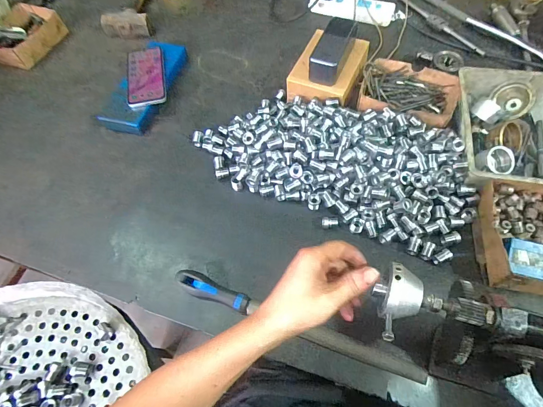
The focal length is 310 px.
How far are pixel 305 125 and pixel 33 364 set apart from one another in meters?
0.575

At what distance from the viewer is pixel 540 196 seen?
1.569 feet

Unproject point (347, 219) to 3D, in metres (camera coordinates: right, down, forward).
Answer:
(0.121, 0.026, 0.494)

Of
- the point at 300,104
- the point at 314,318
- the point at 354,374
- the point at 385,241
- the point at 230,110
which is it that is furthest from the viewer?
the point at 230,110

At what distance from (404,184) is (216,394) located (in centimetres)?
40.2

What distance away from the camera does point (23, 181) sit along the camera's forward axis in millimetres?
579

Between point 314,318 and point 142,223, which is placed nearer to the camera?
point 314,318

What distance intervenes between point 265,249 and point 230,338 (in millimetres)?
214

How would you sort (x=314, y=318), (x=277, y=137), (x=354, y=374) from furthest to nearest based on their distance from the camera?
(x=277, y=137) > (x=354, y=374) > (x=314, y=318)

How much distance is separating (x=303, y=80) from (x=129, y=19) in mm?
490

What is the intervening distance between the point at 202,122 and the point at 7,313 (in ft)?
1.528

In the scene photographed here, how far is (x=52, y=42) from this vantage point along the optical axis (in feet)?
2.609

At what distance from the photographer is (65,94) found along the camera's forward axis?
2.288 ft

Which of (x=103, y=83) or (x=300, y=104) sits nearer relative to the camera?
(x=300, y=104)

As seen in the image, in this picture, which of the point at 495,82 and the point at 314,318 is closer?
the point at 314,318

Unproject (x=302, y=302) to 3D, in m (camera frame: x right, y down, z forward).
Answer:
(0.028, 0.090, 0.278)

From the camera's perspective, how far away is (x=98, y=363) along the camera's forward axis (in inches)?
18.65

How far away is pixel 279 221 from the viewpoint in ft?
1.698

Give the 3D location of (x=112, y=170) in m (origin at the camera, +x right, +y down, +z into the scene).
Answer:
(-0.294, -0.061, 0.586)

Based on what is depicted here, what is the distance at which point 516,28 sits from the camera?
0.708 metres

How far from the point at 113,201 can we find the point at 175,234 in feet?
0.456

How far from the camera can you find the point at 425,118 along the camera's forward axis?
0.557 m

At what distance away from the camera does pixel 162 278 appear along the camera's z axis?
478mm
